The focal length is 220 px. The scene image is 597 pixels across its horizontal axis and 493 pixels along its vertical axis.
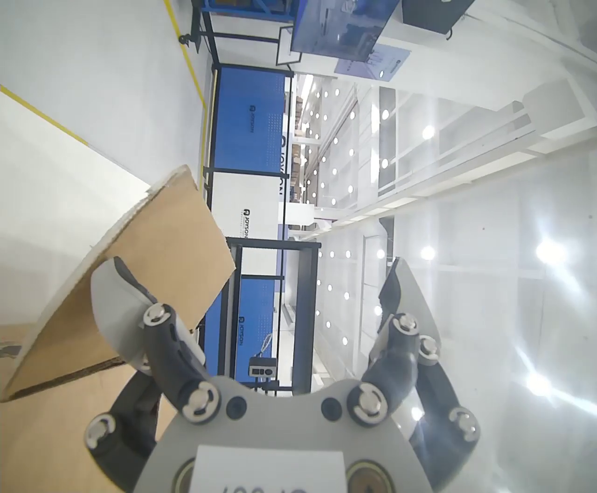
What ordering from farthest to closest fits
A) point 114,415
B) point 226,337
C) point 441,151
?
point 441,151 > point 226,337 > point 114,415

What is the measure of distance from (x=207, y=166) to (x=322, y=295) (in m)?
5.285

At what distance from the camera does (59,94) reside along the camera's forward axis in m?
0.836

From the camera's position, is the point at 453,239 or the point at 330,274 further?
the point at 330,274

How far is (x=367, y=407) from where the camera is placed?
55 millimetres

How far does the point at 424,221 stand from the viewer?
185.54 inches

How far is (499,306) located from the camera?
3.495m

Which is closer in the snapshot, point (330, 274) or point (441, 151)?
point (441, 151)

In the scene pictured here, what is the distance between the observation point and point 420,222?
477.0 centimetres

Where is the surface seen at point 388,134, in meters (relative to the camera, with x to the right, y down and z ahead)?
(2.338, -2.618, 4.938)

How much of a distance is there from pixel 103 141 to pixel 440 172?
195.16 inches

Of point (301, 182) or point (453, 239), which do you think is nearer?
point (453, 239)

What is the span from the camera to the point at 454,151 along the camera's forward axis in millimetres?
3897

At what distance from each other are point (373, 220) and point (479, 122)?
2753 mm

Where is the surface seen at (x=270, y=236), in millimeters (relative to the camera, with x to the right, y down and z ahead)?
(-199, -190, 3087)

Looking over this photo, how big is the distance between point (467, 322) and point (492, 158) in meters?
2.813

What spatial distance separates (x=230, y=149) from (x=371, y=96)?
341.0 cm

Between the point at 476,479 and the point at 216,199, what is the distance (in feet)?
20.754

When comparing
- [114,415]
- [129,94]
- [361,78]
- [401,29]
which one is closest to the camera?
[114,415]

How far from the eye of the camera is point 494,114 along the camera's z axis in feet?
11.073

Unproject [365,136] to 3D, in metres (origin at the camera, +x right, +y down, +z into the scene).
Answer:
(1.933, -2.760, 5.297)

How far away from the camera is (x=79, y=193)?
294 millimetres

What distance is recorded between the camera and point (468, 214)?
4.034 m
